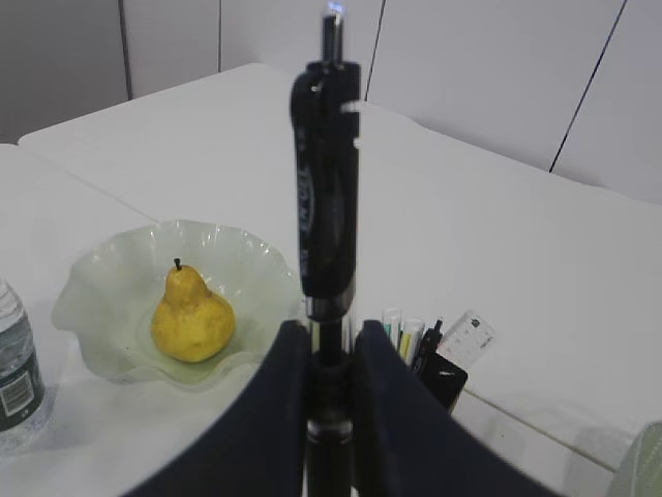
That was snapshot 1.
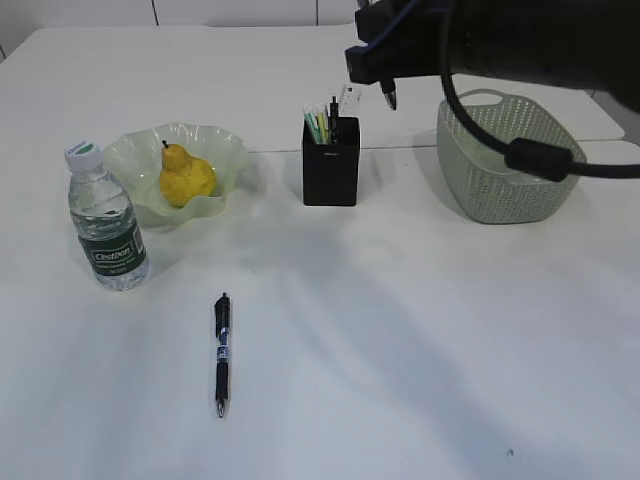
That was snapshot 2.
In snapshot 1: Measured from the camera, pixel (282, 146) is 34.5 inches away.
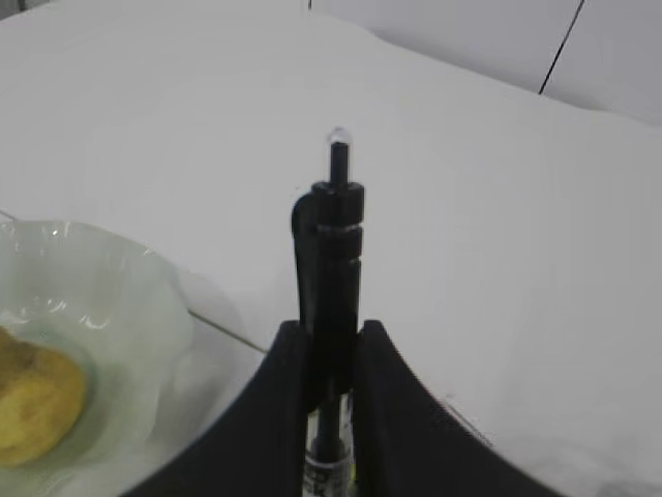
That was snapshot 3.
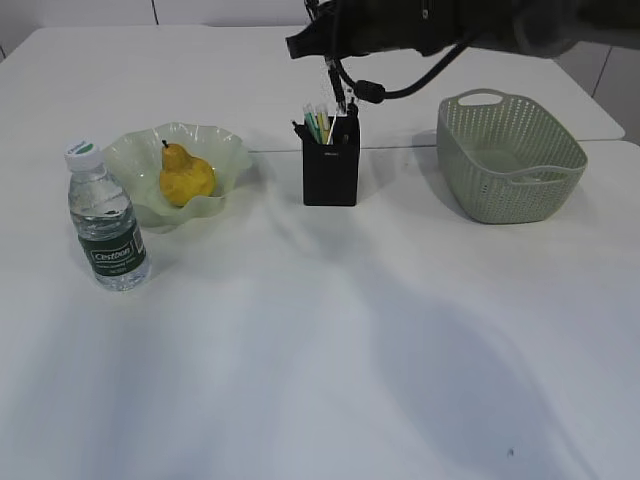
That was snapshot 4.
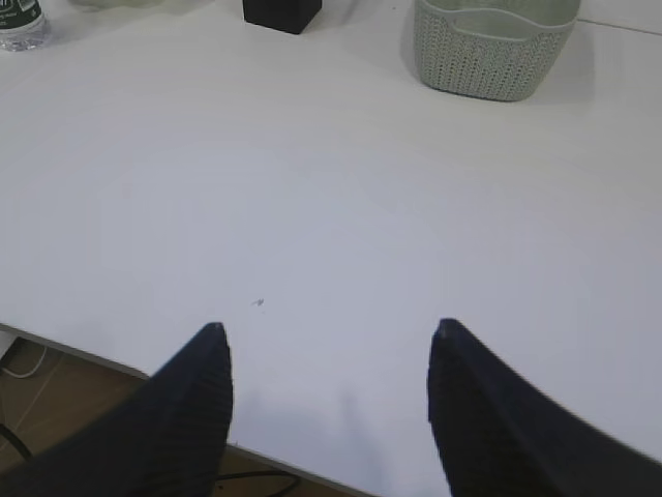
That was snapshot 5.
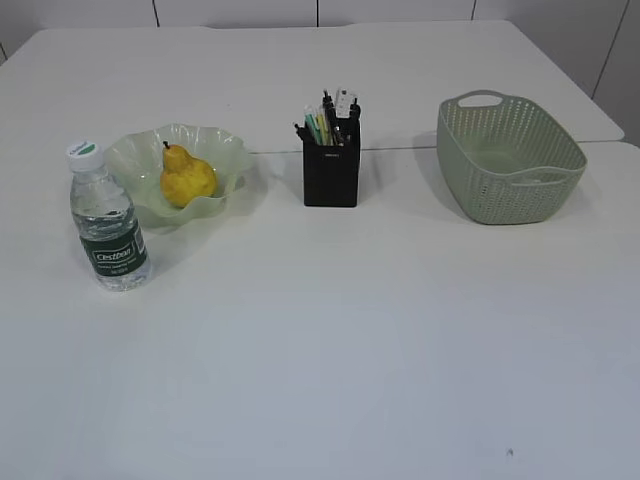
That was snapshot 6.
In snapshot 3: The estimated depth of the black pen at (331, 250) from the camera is 4.2 inches.
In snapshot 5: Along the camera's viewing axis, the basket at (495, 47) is 18.6 inches out.
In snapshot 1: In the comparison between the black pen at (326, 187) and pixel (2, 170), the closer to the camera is the black pen at (326, 187).
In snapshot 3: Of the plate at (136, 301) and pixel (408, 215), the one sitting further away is pixel (408, 215).
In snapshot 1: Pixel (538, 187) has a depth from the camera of 34.7 inches.
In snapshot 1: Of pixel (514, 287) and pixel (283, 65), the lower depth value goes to pixel (514, 287).
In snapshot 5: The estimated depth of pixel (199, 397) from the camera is 3.7 inches.
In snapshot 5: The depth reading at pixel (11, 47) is 22.0 inches.
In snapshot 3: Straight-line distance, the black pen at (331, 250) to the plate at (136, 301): 11.9 inches.
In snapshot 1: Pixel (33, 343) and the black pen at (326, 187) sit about 14.4 inches from each other.
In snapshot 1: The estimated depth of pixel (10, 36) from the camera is 46.4 inches.
